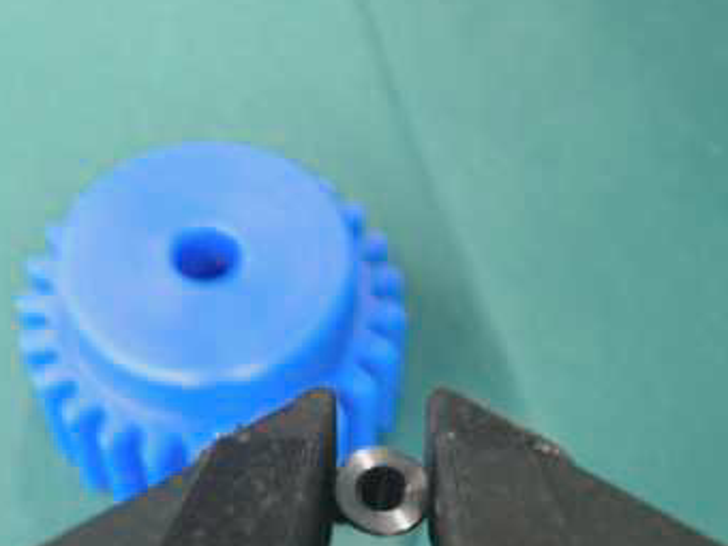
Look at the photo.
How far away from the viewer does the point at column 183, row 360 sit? 26.2 cm
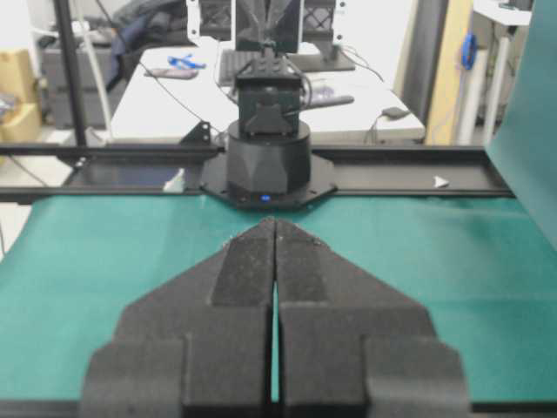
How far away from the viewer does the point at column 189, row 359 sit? 8.0 cm
